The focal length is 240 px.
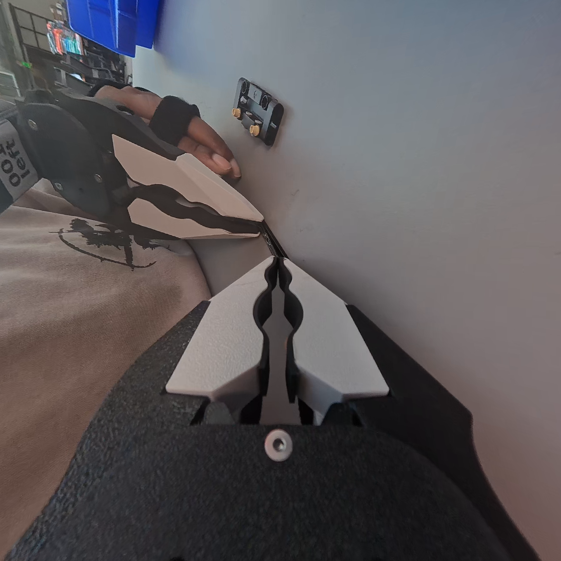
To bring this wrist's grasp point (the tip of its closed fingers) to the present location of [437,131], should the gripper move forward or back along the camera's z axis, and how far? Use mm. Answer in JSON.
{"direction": "back", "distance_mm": 72}

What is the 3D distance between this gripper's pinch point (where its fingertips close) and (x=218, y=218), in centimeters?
5.8

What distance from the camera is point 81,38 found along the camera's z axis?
166.52 inches

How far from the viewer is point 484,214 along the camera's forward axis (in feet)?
0.240

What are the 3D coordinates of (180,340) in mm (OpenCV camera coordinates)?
(-34, 20, 79)

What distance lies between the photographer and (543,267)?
0.211 ft

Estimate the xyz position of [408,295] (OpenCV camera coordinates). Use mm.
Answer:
(52, 6, 95)

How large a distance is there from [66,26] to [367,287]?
23.013 feet

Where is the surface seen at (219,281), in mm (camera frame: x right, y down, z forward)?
(-69, 1, 266)

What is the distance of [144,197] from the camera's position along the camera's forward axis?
17.0 centimetres

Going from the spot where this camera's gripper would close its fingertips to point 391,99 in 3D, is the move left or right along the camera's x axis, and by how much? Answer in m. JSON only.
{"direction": "right", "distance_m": 0.043}

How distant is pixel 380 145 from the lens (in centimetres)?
9.7

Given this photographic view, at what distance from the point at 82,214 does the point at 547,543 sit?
0.463 m

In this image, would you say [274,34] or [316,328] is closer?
[316,328]

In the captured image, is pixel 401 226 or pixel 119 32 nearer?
pixel 401 226

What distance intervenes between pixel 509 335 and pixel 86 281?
1.056 ft

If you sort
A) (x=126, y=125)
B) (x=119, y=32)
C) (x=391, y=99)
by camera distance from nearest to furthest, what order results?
1. (x=391, y=99)
2. (x=126, y=125)
3. (x=119, y=32)

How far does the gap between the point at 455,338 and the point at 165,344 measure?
3.93 inches

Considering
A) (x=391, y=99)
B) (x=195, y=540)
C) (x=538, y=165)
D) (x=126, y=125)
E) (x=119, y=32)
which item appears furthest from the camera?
(x=119, y=32)

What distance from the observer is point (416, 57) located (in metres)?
0.083

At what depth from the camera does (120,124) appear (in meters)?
0.138

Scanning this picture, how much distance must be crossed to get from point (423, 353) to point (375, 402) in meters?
0.045

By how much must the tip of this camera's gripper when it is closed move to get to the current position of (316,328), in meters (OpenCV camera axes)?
(0.013, 0.031, -0.069)

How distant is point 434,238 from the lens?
8.5 cm

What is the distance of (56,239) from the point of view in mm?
259

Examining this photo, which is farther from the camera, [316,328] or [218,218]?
[218,218]

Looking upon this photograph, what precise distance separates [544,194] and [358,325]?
62mm
